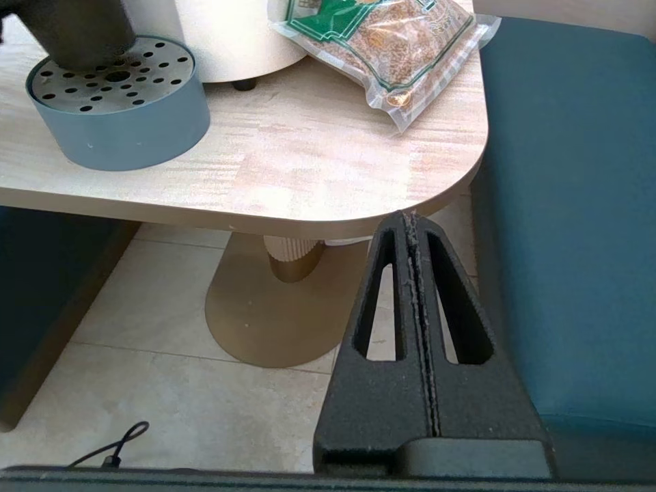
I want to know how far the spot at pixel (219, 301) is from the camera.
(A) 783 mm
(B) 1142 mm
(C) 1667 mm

(B)

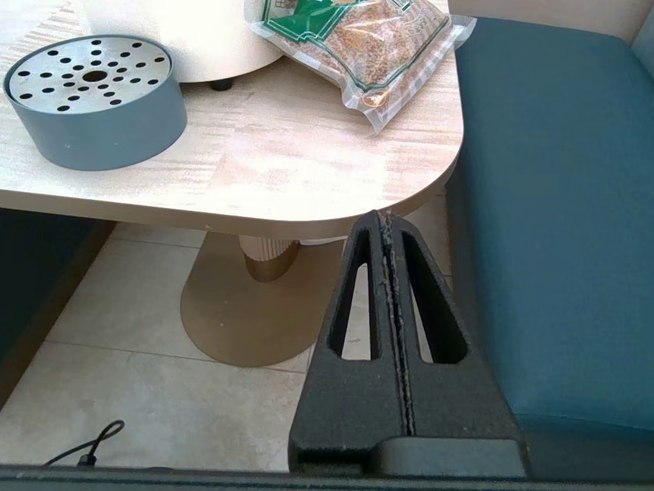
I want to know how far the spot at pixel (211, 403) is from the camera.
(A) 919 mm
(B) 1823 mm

(A)

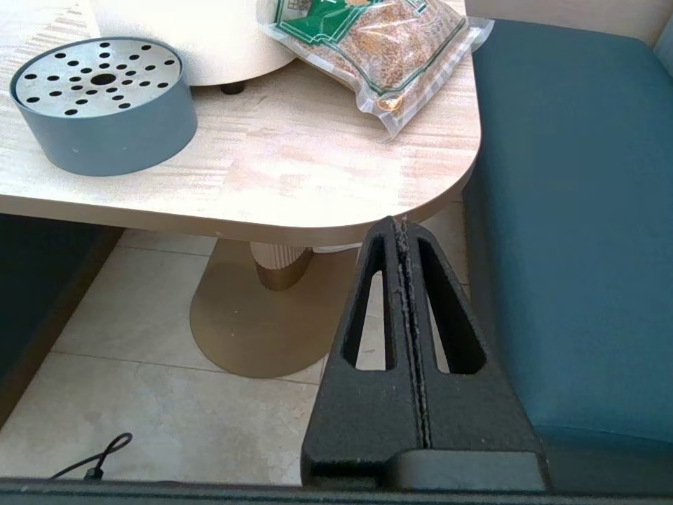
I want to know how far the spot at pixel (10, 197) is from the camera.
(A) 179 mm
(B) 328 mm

(B)

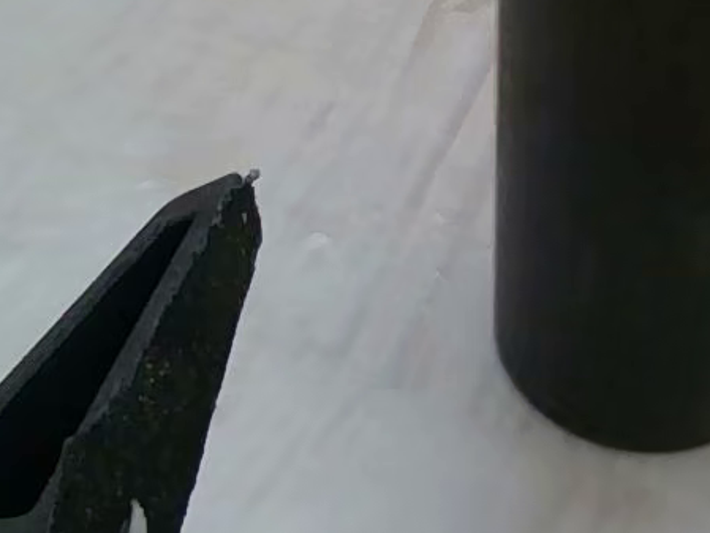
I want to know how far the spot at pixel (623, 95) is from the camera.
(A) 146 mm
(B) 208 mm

(A)

